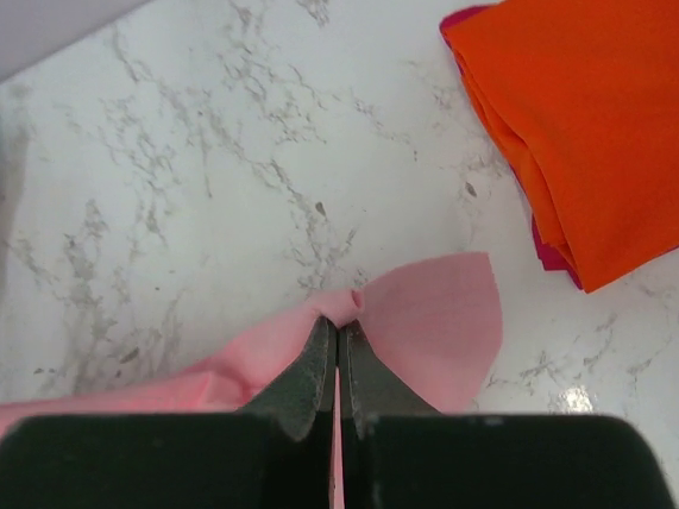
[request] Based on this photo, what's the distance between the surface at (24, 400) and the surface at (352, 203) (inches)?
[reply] roughly 16.3 inches
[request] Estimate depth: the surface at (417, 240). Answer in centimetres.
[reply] roughly 37.4 centimetres
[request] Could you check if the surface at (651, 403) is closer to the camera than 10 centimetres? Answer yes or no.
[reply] no
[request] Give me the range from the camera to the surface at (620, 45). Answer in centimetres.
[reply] roughly 29.5 centimetres
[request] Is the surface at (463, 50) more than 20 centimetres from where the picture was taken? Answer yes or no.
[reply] yes
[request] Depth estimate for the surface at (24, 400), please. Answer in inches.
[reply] roughly 19.4 inches
